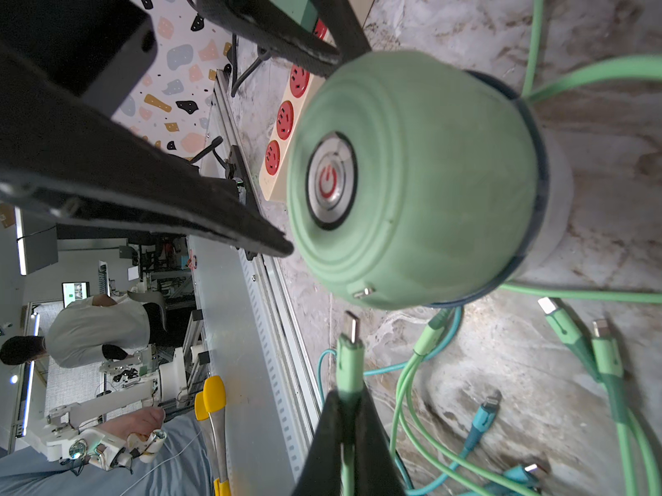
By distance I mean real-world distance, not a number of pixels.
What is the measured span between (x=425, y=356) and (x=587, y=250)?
4.24 inches

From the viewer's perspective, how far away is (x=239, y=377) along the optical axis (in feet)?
1.785

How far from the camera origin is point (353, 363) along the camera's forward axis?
0.077 metres

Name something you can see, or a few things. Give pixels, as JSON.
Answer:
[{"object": "light-green USB cable plug", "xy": [350, 343]}, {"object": "small charging port", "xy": [363, 292]}]

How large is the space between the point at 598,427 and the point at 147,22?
9.23 inches

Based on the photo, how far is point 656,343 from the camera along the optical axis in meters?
0.103

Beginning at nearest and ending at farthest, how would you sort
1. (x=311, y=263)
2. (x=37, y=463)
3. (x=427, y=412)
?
(x=311, y=263) → (x=427, y=412) → (x=37, y=463)

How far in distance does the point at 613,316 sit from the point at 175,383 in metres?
1.096

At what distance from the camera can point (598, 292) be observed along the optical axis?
0.116 meters

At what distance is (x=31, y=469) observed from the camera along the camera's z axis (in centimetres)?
78.8

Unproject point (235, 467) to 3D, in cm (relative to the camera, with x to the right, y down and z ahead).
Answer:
(-19.5, 42.5, 59.3)

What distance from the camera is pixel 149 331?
264.4cm

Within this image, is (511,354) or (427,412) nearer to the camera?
(511,354)

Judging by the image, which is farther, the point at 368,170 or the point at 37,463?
the point at 37,463

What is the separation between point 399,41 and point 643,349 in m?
0.222

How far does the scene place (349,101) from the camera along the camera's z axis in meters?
0.075

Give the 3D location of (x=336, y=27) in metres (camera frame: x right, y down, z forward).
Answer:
(0.002, -0.074, 0.099)

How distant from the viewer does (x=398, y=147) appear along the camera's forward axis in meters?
0.061
